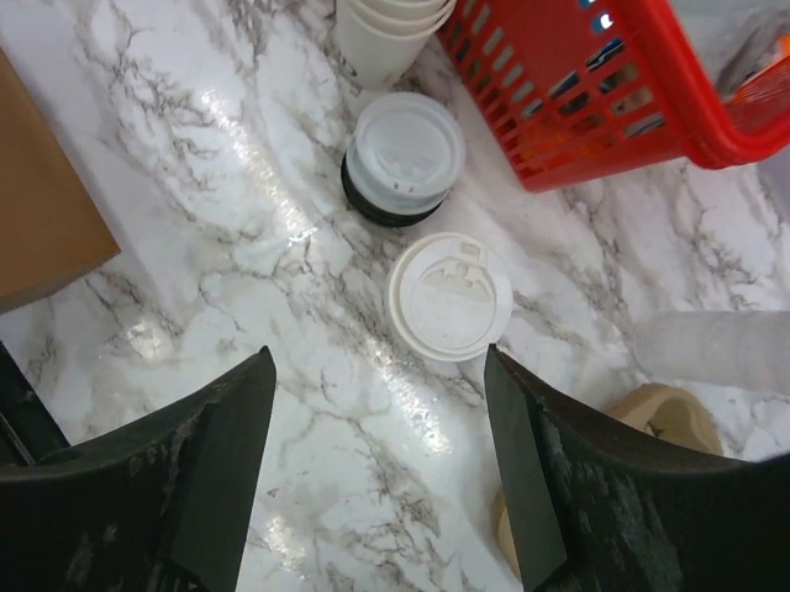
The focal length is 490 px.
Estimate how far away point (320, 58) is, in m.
0.430
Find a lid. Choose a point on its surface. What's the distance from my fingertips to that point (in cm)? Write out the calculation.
Where the fingertips would meet: pixel (378, 362), depth ≈ 14.9 cm
Lid: pixel (448, 290), depth ≈ 32.4 cm
Ahead = object depth - fingertip depth = 32.4 - 14.9 = 17.5 cm
Right of the fingertips ≈ 4.0 cm
Down from the fingertips ≈ -2.5 cm
Distance = sqrt(ahead^2 + right^2 + down^2) = sqrt(17.5^2 + 4.0^2 + (-2.5)^2) = 18.1 cm
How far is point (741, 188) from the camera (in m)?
0.515
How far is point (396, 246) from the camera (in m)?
0.438
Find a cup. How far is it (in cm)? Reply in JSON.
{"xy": [377, 56], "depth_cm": 36.4}
